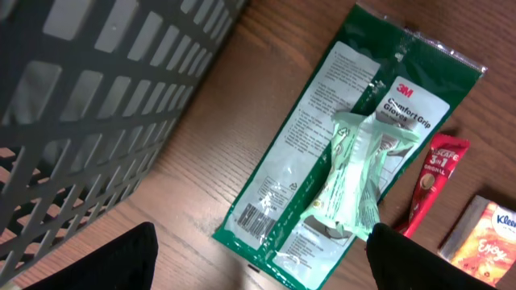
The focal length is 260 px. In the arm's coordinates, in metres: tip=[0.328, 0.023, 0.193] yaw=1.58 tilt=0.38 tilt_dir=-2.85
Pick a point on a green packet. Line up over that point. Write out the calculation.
Green packet: pixel (389, 73)
Spot straight below the gripper: (278, 160)
Offset right in the image ≈ 0.110 m
Offset up in the image ≈ 0.091 m
Image right, in the arm's axes = (cos(yaw), sin(yaw)) = (cos(1.58), sin(1.58)) = (-0.009, 1.000)
Image up, in the arm's axes = (-sin(yaw), cos(yaw)) = (-1.000, -0.009)
Move = offset right · image right + offset up · image up = 0.110 · (-0.009, 1.000) + 0.091 · (-1.000, -0.009) = (-0.092, 0.109) m
Target = tip + move = (0.328, 0.023) + (-0.092, 0.109) = (0.236, 0.132) m
Length of the move = √((-0.092)² + 0.109²) = 0.143 m
Already lined up (within 0.02 m)? 0.143 ≥ 0.02, so no
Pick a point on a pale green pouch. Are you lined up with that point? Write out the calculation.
Pale green pouch: pixel (343, 208)
Spot straight below the gripper: (278, 160)
Offset right in the image ≈ 0.063 m
Offset up in the image ≈ -0.038 m
Image right, in the arm's axes = (cos(yaw), sin(yaw)) = (cos(1.58), sin(1.58)) = (-0.009, 1.000)
Image up, in the arm's axes = (-sin(yaw), cos(yaw)) = (-1.000, -0.009)
Move = offset right · image right + offset up · image up = 0.063 · (-0.009, 1.000) + (-0.038) · (-1.000, -0.009) = (0.037, 0.063) m
Target = tip + move = (0.328, 0.023) + (0.037, 0.063) = (0.365, 0.086) m
Length of the move = √(0.037² + 0.063²) = 0.073 m
Lined up (within 0.02 m)? 0.073 ≥ 0.02, so no
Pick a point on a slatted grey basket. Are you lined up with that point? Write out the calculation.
Slatted grey basket: pixel (106, 59)
Spot straight below the gripper: (278, 160)
Offset right in the image ≈ -0.069 m
Offset up in the image ≈ 0.070 m
Image right, in the arm's axes = (cos(yaw), sin(yaw)) = (cos(1.58), sin(1.58)) = (-0.009, 1.000)
Image up, in the arm's axes = (-sin(yaw), cos(yaw)) = (-1.000, -0.009)
Move = offset right · image right + offset up · image up = -0.069 · (-0.009, 1.000) + 0.070 · (-1.000, -0.009) = (-0.069, -0.070) m
Target = tip + move = (0.328, 0.023) + (-0.069, -0.070) = (0.259, -0.047) m
Length of the move = √((-0.069)² + (-0.070)²) = 0.098 m
Lined up (within 0.02 m)? 0.098 ≥ 0.02, so no
